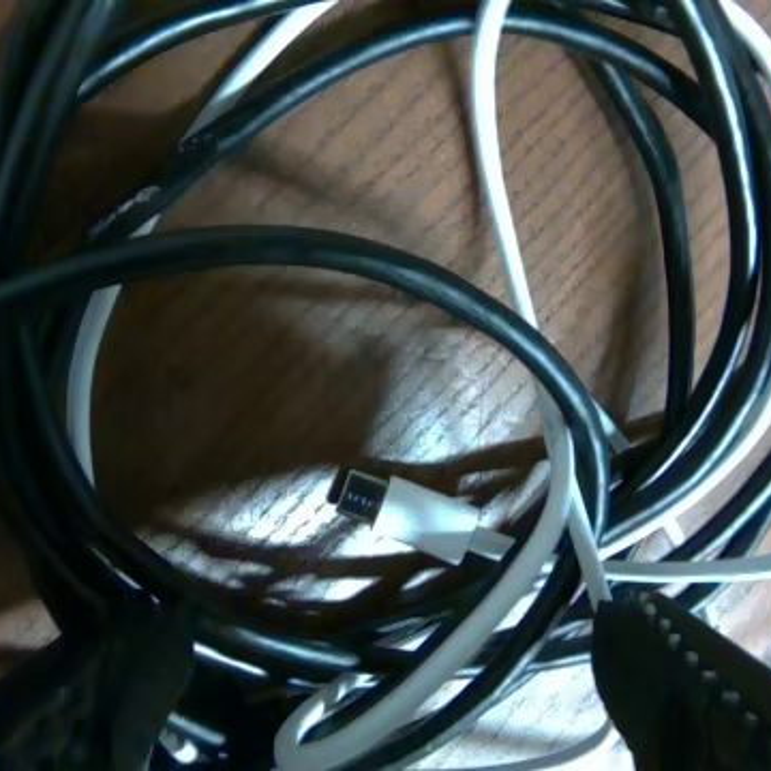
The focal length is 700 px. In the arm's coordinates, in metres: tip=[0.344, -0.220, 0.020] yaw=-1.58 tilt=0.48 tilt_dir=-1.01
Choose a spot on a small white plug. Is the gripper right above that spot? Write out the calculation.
Small white plug: pixel (388, 504)
Spot straight below the gripper: (323, 549)
Offset right in the picture ≈ 0.011 m
Offset up in the picture ≈ 0.008 m
Picture right, in the arm's axes = (cos(yaw), sin(yaw)) = (cos(-1.58), sin(-1.58)) = (-0.009, -1.000)
Picture up, in the arm's axes = (-sin(yaw), cos(yaw)) = (1.000, -0.009)
Move = offset right · picture right + offset up · picture up = 0.011 · (-0.009, -1.000) + 0.008 · (1.000, -0.009) = (0.008, -0.011) m
Goal = tip + move = (0.344, -0.220) + (0.008, -0.011) = (0.352, -0.231) m
Length of the move = √(0.008² + (-0.011)²) = 0.014 m
Lined up (within 0.02 m)? 0.014 < 0.02, so yes
